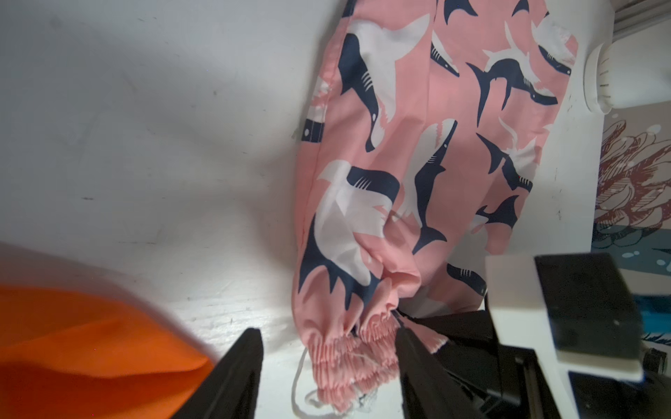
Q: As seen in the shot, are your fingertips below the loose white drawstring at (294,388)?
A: no
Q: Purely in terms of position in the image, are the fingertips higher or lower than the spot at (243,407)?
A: higher
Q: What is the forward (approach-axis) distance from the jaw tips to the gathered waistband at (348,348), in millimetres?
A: ~28 millimetres
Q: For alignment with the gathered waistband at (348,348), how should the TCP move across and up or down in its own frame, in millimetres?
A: right: 10 millimetres; down: 49 millimetres
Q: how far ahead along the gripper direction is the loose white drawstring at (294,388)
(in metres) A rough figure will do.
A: ~0.03 metres
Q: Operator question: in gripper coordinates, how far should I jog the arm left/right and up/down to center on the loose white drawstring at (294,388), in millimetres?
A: left: 27 millimetres; down: 97 millimetres
